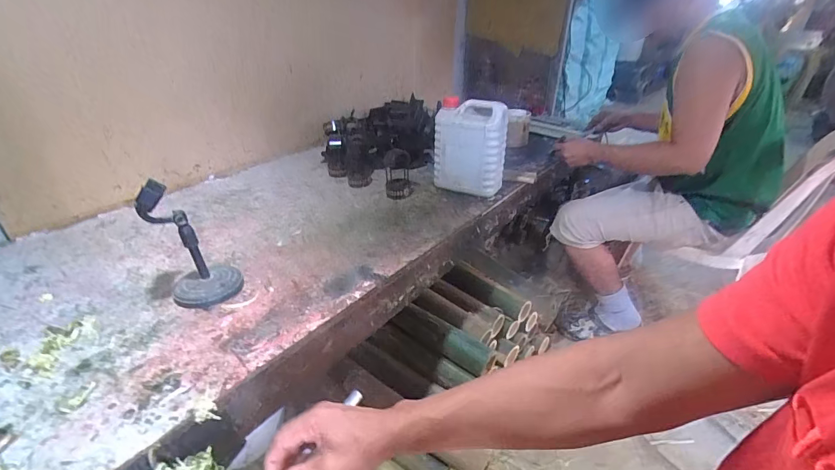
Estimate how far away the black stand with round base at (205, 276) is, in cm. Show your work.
Endpoints: (137, 193), (229, 298)
True size ≈ 23.2 cm
Size in pixels = √((229 - 137)² + (298 - 193)²) = 140 px
Focal length ≈ 390 px
Depth = focal length × true size / size in pixels = 390 × 23.2 / 140 = 64.6 cm
